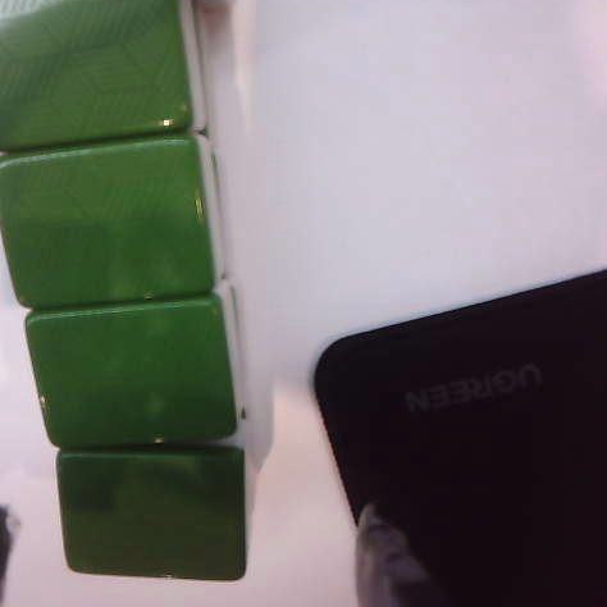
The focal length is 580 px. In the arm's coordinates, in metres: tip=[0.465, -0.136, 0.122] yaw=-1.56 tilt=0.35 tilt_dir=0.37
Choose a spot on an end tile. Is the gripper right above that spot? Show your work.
End tile: at (151, 511)
Spot straight below the gripper: (214, 447)
Error right in the image ≈ -0.014 m
Error up in the image ≈ -0.017 m
Image right, in the arm's axes = (cos(yaw), sin(yaw)) = (cos(-1.56), sin(-1.56)) = (0.011, -1.000)
Image up, in the arm's axes = (-sin(yaw), cos(yaw)) = (1.000, 0.011)
Move = error right * image right + error up * image up = -0.014 * (0.011, -1.000) + (-0.017) * (1.000, 0.011) = (-0.017, 0.014) m
Goal = tip + move = (0.465, -0.136) + (-0.017, 0.014) = (0.448, -0.122) m
Distance to move = sqrt((-0.017)^2 + 0.014^2) = 0.022 m
Lined up (within 0.02 m)? 0.022 >= 0.02, so no
